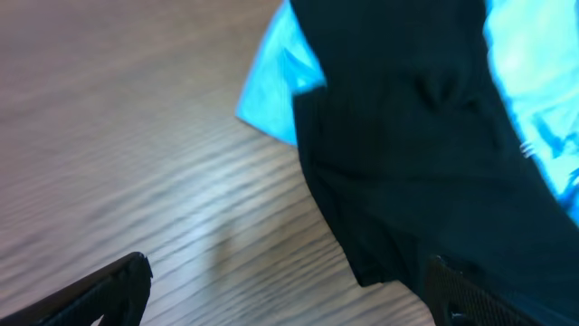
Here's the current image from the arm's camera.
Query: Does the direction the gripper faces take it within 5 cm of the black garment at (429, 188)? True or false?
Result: False.
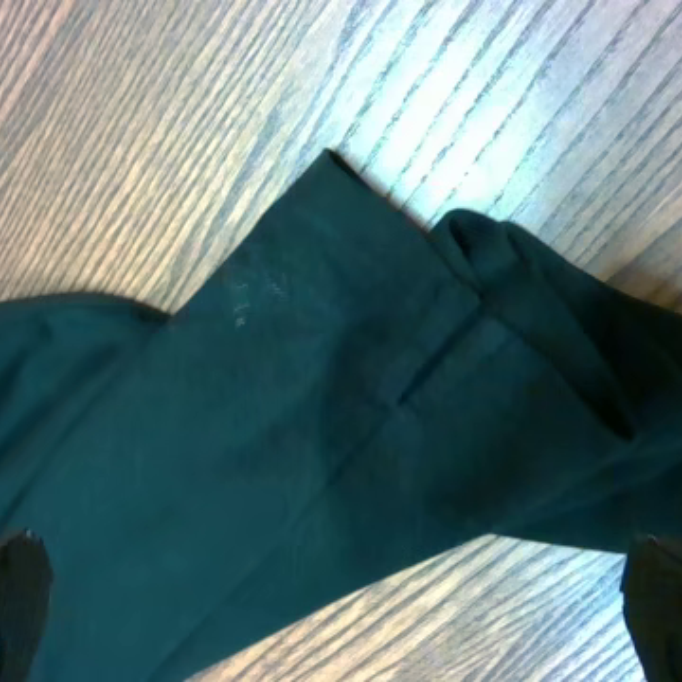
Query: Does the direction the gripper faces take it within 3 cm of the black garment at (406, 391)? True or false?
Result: False.
